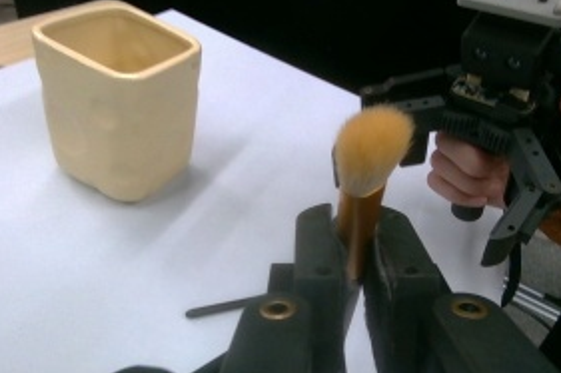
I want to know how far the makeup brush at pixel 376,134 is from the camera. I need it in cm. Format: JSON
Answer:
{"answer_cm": 7.2}
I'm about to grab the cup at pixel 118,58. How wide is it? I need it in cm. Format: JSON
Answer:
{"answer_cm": 9.8}
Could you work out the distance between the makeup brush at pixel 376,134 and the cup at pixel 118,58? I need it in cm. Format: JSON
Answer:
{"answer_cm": 31.8}
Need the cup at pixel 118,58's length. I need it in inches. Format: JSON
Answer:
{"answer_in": 5.5}
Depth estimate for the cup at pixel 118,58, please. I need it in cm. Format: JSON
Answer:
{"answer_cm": 32.9}
